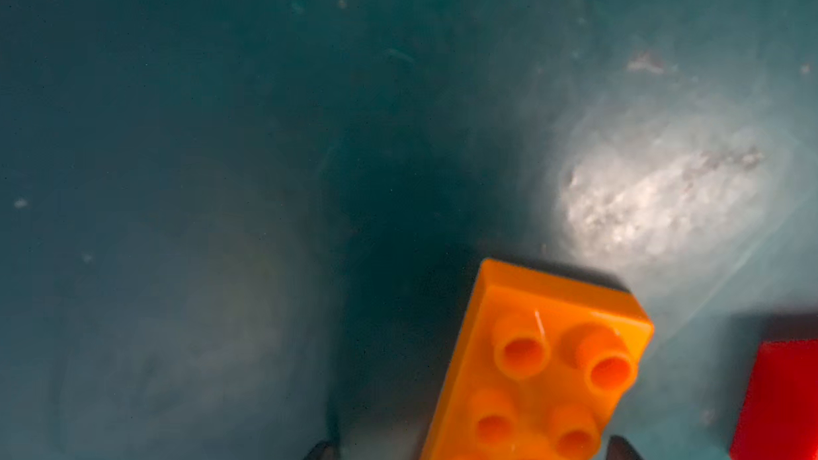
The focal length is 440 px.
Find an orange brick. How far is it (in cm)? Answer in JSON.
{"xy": [553, 336], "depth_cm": 7.6}
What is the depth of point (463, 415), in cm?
8.2
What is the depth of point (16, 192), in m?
0.074
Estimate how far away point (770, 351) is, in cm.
9.4
